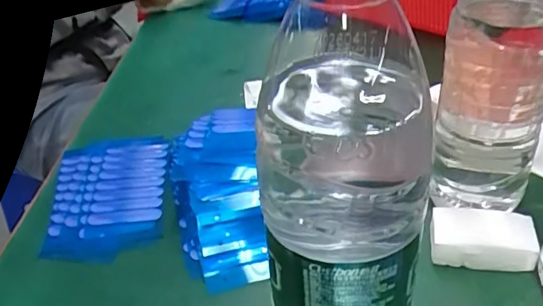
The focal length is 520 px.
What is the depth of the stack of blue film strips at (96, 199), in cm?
40.2
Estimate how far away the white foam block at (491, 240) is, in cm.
32.8
